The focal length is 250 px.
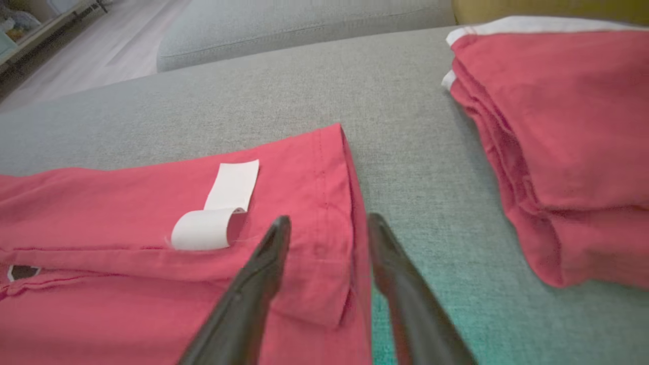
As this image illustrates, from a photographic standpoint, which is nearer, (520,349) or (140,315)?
(520,349)

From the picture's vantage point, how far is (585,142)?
9.6cm

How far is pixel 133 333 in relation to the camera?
112 millimetres

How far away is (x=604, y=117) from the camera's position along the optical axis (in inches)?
4.12

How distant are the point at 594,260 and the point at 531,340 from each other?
39mm

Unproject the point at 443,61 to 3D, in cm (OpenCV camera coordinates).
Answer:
(9.9, -11.9, 20.7)

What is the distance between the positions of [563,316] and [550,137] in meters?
0.075

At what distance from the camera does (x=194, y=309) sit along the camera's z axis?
0.115 metres

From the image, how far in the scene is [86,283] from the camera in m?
0.129

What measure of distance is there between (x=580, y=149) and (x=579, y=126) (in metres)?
0.016

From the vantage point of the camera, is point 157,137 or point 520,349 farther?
point 157,137

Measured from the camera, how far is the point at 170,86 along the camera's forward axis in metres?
0.260

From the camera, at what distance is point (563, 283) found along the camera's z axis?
9.6 cm

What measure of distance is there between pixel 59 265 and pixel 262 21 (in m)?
0.434

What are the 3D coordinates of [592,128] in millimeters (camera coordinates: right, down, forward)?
(114, -32, 101)

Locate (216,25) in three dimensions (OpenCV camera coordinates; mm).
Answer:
(-188, -307, 423)

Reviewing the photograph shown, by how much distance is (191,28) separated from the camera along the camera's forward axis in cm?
43.8

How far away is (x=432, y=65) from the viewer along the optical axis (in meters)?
0.204

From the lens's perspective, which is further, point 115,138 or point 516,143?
point 115,138

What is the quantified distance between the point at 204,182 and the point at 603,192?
0.613 feet

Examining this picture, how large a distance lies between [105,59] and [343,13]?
1.793m

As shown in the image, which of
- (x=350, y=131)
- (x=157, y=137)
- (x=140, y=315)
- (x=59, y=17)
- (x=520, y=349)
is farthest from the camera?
(x=59, y=17)

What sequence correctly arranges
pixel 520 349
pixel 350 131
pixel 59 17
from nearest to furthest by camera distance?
1. pixel 520 349
2. pixel 350 131
3. pixel 59 17
